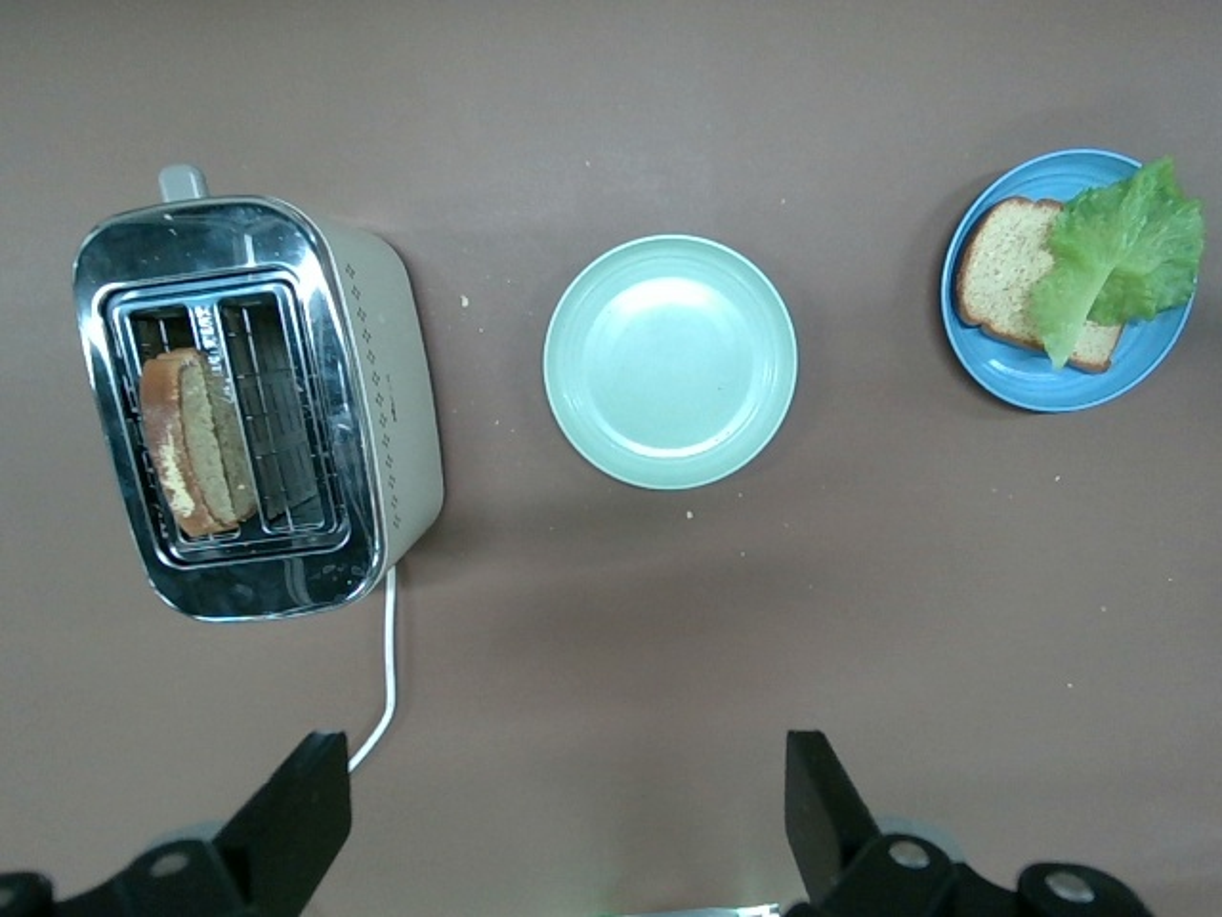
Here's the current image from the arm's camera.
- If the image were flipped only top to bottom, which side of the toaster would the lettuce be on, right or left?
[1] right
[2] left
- [1]
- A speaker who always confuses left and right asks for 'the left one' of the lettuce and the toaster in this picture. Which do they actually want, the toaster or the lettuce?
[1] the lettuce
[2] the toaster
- [1]
